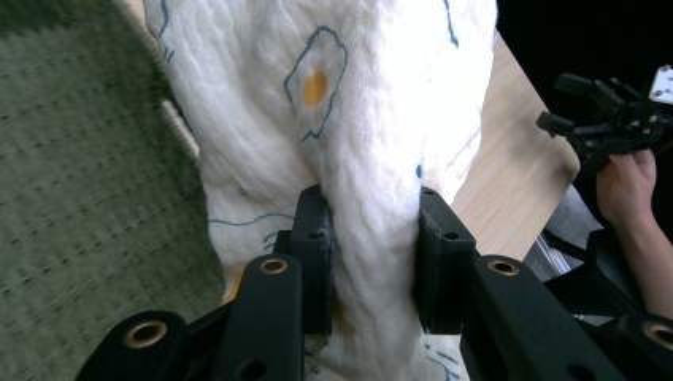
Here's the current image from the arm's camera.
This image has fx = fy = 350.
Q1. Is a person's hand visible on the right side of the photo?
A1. Yes, a hand is visible.

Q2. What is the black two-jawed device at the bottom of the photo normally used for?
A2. It is normally used for grasping and holding objects.

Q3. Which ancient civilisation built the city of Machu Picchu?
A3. The Inca civilisation.

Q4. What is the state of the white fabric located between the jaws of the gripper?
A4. The white fabric is bunched up between the jaws.

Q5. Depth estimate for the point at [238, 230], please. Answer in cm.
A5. 12.6 centimetres

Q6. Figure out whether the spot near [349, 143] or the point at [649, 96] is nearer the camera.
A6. The spot near [349, 143]

